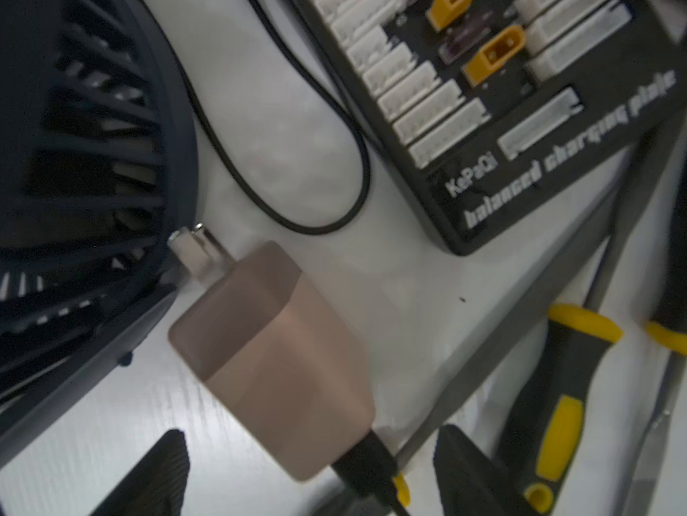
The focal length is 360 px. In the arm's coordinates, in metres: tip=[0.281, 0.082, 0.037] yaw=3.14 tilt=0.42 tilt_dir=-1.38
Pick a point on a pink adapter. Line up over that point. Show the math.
Pink adapter: pixel (279, 358)
Going straight down, the gripper lands at: (311, 449)
Offset right in the picture: about -0.006 m
Offset up in the picture: about 0.028 m
Picture right, in the arm's axes = (cos(yaw), sin(yaw)) = (cos(3.14), sin(3.14)) = (-1.000, 0.002)
Picture up, in the arm's axes = (-sin(yaw), cos(yaw)) = (-0.002, -1.000)
Move = offset right * picture right + offset up * picture up = -0.006 * (-1.000, 0.002) + 0.028 * (-0.002, -1.000) = (0.006, -0.028) m
Target = tip + move = (0.281, 0.082) + (0.006, -0.028) = (0.287, 0.054) m
Distance to move = sqrt(0.006^2 + (-0.028)^2) = 0.029 m
Already lined up (within 0.02 m)? 0.029 >= 0.02, so no
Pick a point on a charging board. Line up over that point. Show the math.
Charging board: pixel (494, 69)
Going straight down, the gripper lands at: (311, 449)
Offset right in the picture: about 0.046 m
Offset up in the picture: about 0.093 m
Picture right, in the arm's axes = (cos(yaw), sin(yaw)) = (cos(3.14), sin(3.14)) = (-1.000, 0.002)
Picture up, in the arm's axes = (-sin(yaw), cos(yaw)) = (-0.002, -1.000)
Move = offset right * picture right + offset up * picture up = 0.046 * (-1.000, 0.002) + 0.093 * (-0.002, -1.000) = (-0.046, -0.093) m
Target = tip + move = (0.281, 0.082) + (-0.046, -0.093) = (0.235, -0.011) m
Distance to move = sqrt((-0.046)^2 + (-0.093)^2) = 0.104 m
Already lined up (within 0.02 m)? 0.104 >= 0.02, so no
